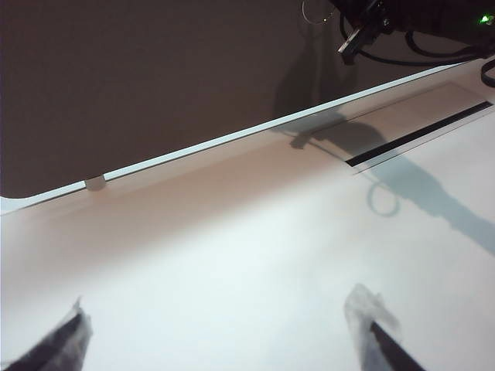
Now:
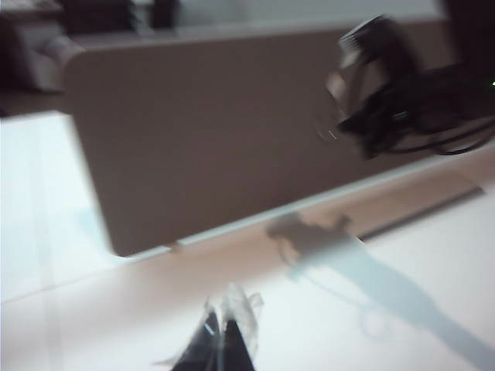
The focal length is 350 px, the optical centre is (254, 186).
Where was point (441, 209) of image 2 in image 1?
[442, 127]
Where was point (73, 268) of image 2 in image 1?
out of view
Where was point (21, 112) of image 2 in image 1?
out of view
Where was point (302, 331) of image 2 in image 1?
[278, 289]
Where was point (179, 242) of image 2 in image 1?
[105, 176]
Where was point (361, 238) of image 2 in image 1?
[350, 164]
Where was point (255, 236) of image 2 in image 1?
[213, 167]
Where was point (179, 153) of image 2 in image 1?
[77, 33]
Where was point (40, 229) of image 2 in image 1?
out of view
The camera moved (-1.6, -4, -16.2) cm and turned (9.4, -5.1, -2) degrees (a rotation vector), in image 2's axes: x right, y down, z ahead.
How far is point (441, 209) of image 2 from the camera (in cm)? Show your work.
Match in image 1: (442, 127)
Lens distortion: small
Corrected for the turn = (442, 127) rotated by (-9.4, 5.1, 2) degrees = (483, 191)
Shift in x = 483 - 441 = 42 px
Pixels from centre = 483 - 254 = 229 px
Depth = (focal length * move right - pixels from centre * move ahead) / shift = (350 * (-1.6) - 229 * (-16.2)) / 42 = (-560 - (-3709.8)) / 42 = 3149.8 / 42 = 75.0 cm
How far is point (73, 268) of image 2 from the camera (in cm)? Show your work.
Match in image 1: out of view, so can't triangulate
Estimated depth ~ 58.2 cm
